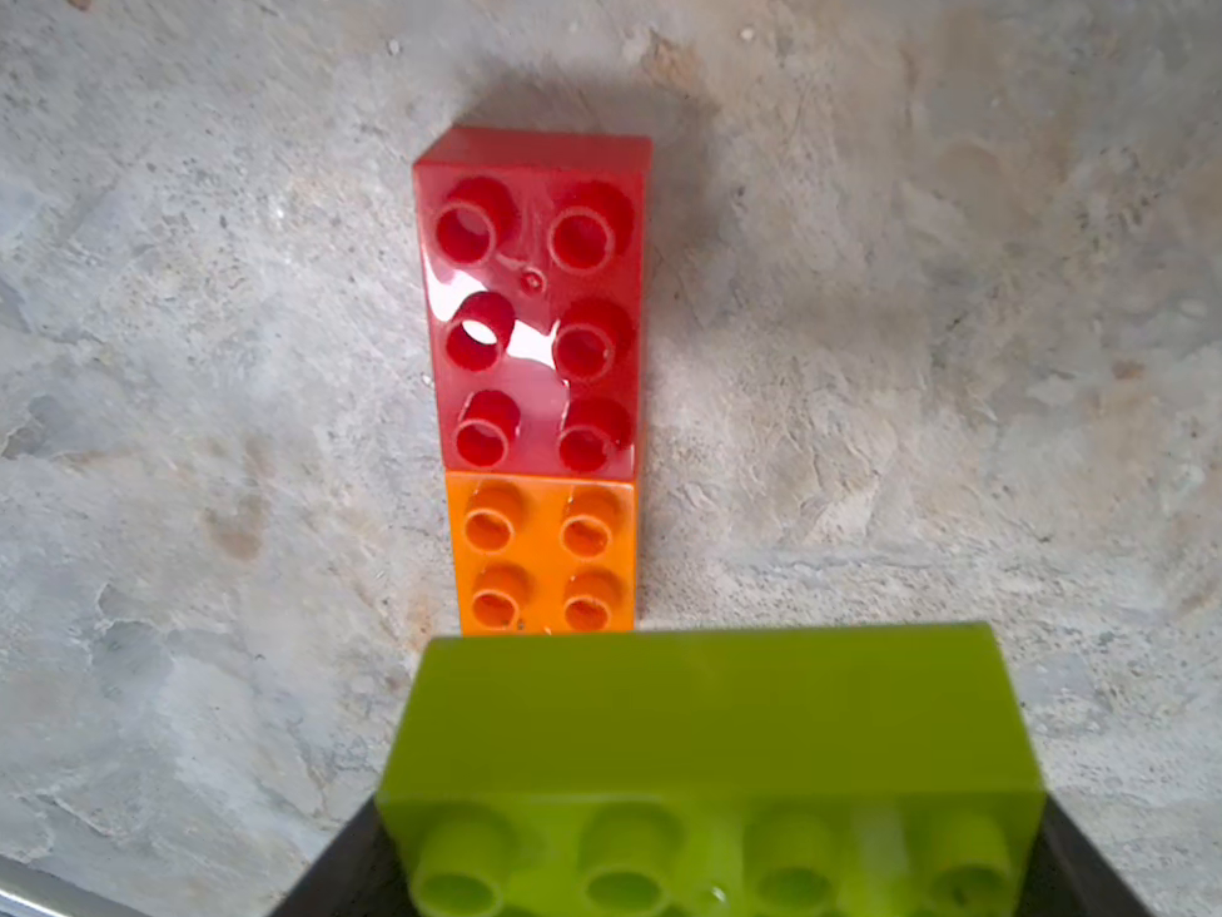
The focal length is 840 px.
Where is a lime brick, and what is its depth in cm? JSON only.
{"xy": [760, 803], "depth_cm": 7.8}
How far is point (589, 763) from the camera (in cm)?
8.0
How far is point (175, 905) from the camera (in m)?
0.228
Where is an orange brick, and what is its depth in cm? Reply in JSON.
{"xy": [544, 536], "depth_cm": 14.3}
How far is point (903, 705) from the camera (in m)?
0.085
